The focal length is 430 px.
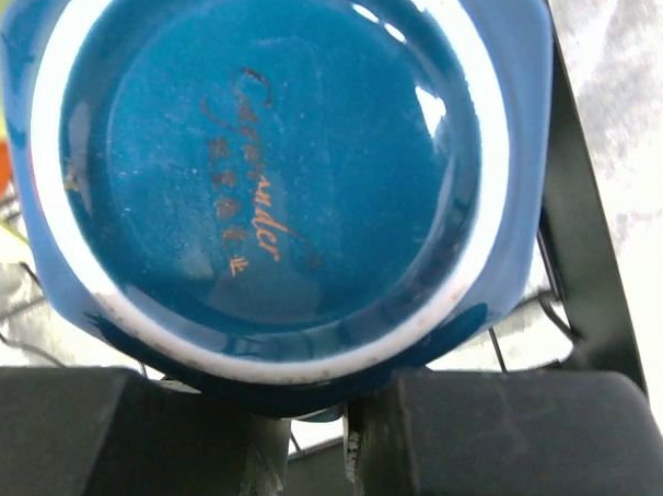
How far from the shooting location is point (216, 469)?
1.70 inches

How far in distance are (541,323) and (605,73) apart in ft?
0.364

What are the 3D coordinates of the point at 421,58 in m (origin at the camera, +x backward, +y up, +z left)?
(-0.065, 0.029, -0.014)

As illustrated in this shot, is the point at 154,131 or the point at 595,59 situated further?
the point at 595,59

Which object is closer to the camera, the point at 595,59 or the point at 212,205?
the point at 212,205

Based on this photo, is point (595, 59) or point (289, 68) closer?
point (289, 68)

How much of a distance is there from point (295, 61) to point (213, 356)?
0.148 ft

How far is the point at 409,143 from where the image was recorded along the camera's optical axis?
67mm

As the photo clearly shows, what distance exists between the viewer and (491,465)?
3.0 centimetres

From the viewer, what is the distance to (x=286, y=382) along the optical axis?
62mm

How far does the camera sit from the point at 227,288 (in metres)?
0.067

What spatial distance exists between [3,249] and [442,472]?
13.7 cm

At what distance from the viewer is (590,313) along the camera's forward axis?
0.519 feet

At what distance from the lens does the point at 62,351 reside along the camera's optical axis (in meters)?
0.223

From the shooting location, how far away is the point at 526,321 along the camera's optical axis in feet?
0.645

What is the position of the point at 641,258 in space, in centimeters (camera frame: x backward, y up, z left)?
(-19.8, -0.5, -14.5)

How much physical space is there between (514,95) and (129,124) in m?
0.057

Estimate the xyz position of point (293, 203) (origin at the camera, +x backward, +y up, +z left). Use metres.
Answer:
(-0.068, 0.007, 0.006)

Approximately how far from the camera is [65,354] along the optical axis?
22.3 cm

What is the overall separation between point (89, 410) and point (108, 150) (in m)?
0.043
